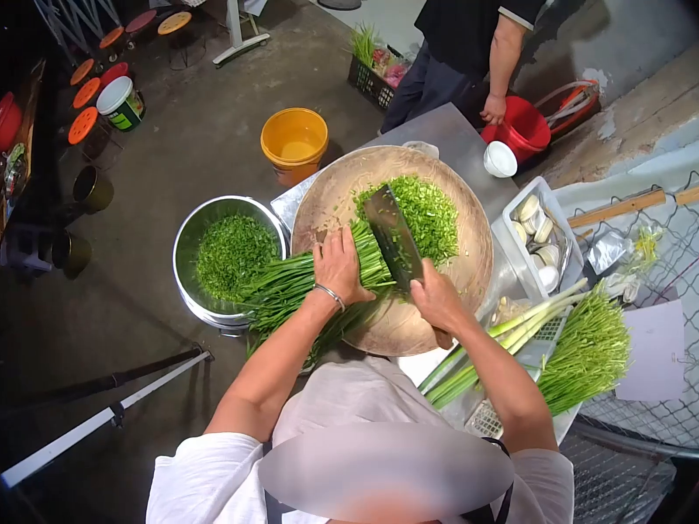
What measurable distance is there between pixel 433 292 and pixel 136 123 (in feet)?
6.327

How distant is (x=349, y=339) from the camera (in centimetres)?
53.4

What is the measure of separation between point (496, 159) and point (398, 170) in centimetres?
36.6

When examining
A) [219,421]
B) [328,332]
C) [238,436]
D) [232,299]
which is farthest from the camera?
[232,299]

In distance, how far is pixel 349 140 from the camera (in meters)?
1.511

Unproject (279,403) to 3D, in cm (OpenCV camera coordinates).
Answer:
(-9.8, 19.7, 33.2)

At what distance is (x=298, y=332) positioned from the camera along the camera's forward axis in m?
0.376

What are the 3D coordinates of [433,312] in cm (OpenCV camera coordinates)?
(13.3, 8.1, 41.1)

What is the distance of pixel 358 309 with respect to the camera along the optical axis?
1.737 feet

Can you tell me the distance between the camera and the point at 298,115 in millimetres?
1066

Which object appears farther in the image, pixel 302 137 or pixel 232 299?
pixel 302 137

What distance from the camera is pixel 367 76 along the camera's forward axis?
135.1 centimetres

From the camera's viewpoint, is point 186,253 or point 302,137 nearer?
point 186,253

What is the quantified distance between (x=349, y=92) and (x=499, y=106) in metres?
1.114

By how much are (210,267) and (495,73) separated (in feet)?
3.849

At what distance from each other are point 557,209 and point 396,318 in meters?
0.650

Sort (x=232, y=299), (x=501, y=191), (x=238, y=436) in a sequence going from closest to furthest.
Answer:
1. (x=238, y=436)
2. (x=501, y=191)
3. (x=232, y=299)

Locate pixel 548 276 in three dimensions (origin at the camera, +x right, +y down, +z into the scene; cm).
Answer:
(56.9, 4.6, 61.9)

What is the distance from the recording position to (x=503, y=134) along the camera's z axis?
950 mm

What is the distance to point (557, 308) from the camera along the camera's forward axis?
0.601 metres

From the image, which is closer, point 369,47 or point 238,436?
point 238,436

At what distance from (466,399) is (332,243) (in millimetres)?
576

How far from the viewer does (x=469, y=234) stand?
1.967ft
